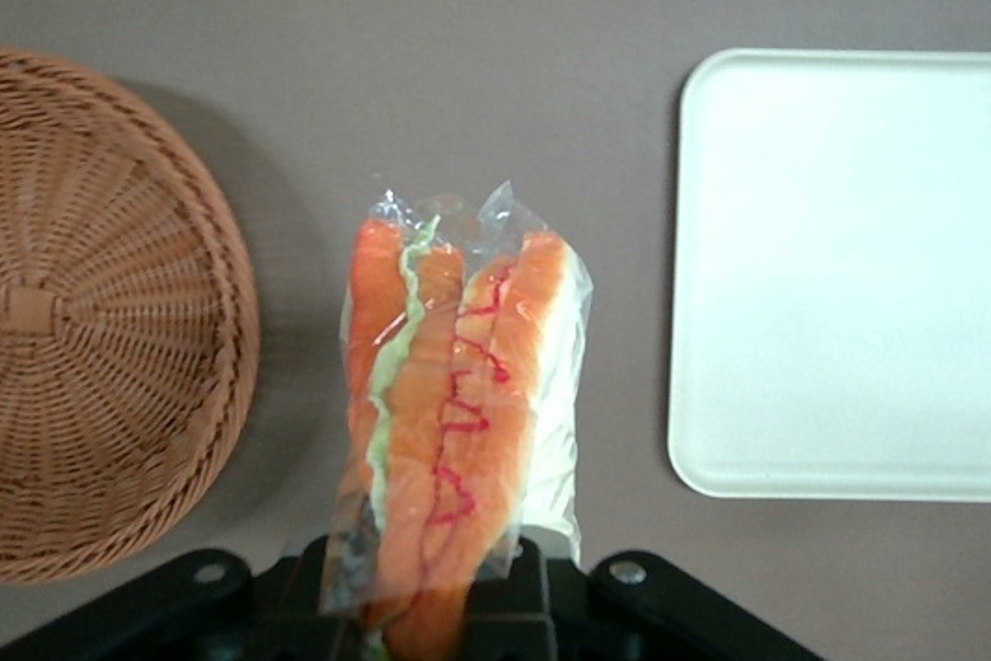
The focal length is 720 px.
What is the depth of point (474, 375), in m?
0.138
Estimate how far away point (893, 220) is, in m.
0.428
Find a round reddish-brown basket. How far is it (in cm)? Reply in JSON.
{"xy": [77, 298], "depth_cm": 42.2}
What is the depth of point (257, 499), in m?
0.448
